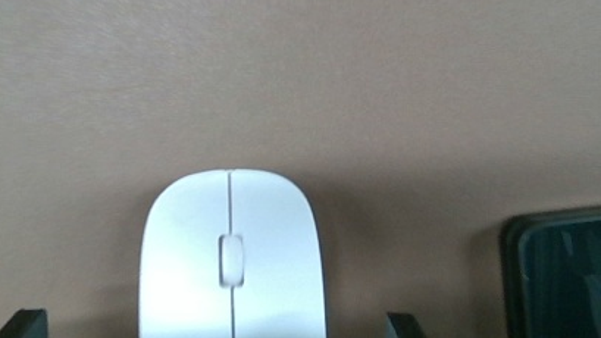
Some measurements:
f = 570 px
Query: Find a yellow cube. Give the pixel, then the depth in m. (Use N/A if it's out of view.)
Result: N/A
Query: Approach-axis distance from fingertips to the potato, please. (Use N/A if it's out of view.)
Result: N/A
